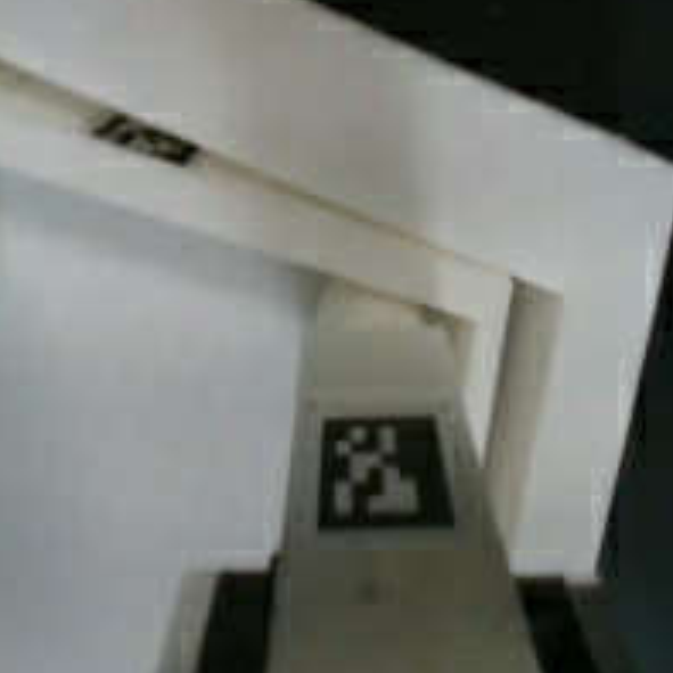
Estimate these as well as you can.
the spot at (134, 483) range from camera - 6 in
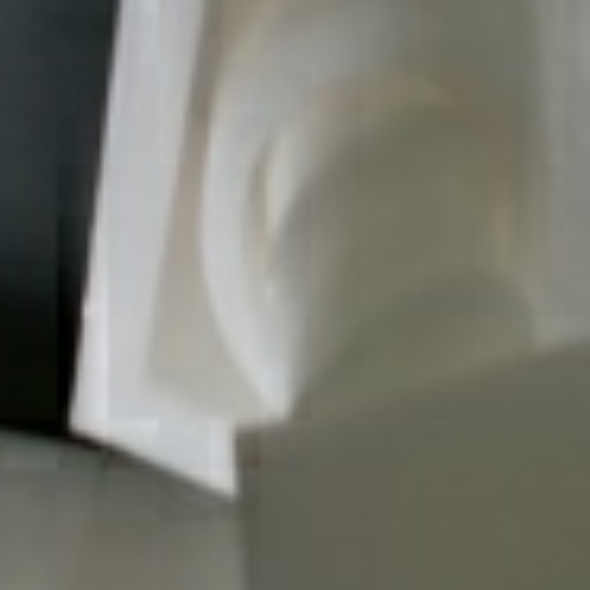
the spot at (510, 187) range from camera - 4 in
